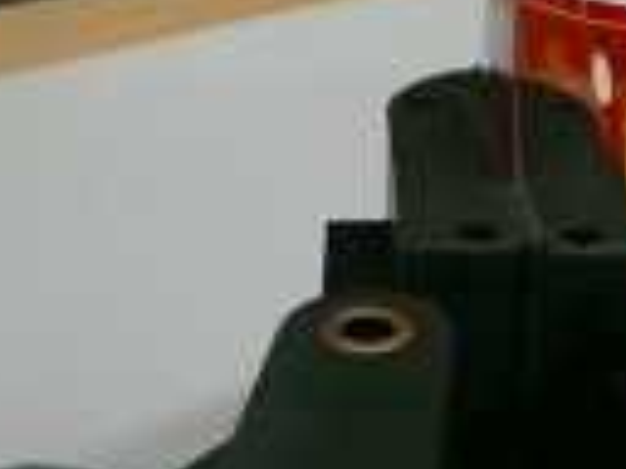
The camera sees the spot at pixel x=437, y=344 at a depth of 76 mm.
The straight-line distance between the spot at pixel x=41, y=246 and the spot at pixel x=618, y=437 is 283 mm.
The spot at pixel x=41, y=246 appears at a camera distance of 344 mm.
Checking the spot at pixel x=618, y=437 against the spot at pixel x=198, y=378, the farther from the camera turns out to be the spot at pixel x=198, y=378.
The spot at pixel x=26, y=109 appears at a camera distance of 395 mm.
